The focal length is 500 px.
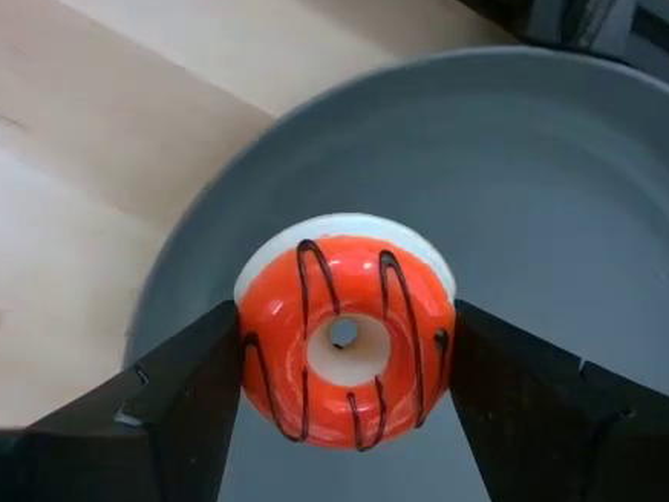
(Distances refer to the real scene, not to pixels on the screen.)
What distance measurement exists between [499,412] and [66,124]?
0.13m

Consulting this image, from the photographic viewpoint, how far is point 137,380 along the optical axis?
68mm

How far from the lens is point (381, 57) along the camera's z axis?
5.49 inches

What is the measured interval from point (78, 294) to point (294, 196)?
7.1cm

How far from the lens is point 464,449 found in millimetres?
162

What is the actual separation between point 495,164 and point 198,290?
91mm

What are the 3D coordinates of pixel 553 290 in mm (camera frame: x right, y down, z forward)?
(66, 12, 154)

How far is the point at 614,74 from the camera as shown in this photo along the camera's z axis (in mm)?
123

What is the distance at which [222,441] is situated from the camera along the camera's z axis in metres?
0.09

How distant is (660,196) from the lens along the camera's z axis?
14.7cm

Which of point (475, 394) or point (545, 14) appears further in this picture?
point (545, 14)

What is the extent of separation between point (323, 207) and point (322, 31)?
4.9 centimetres

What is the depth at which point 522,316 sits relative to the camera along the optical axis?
0.15 meters

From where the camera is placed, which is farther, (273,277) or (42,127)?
(42,127)

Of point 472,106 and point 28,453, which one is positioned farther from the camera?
point 472,106

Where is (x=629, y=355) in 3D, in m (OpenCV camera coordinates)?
(0.092, 0.033, 0.160)

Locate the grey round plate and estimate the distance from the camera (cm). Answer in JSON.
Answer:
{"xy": [614, 213], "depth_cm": 15.0}

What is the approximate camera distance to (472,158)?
0.14 m
